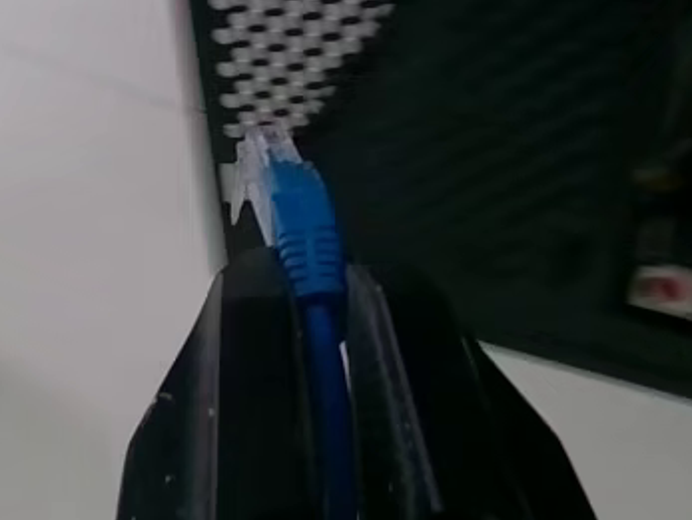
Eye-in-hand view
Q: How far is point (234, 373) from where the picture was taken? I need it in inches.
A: It's about 2.8 in away.
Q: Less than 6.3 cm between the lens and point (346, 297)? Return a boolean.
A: False
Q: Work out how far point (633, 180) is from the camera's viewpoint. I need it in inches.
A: Its depth is about 8.4 in.
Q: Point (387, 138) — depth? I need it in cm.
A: Maybe 22.7 cm.
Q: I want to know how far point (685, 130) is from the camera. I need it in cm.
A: Somewhere near 20.0 cm.
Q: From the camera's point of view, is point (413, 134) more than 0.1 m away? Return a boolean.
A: True
